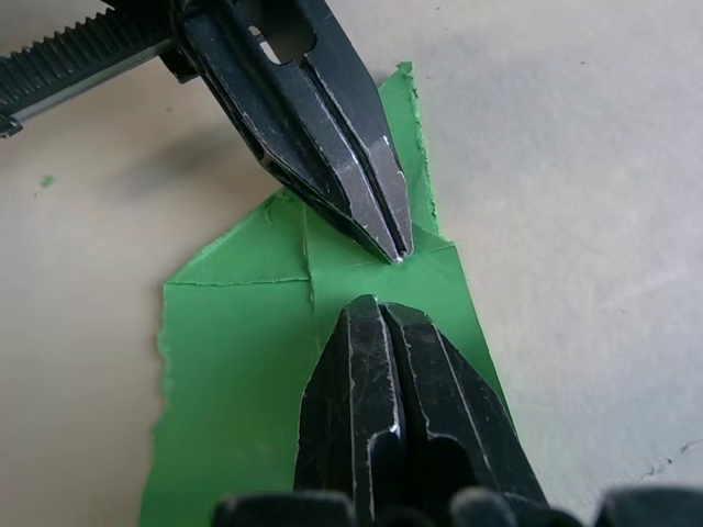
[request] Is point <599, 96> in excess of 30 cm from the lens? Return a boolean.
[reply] False
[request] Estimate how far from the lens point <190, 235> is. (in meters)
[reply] 0.116 m.
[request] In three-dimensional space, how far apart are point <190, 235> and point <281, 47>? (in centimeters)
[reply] 5.3 cm.
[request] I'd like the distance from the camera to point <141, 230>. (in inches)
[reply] 4.6 in.
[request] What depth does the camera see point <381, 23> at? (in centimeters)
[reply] 13.8 cm.
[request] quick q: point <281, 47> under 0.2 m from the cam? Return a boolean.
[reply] True
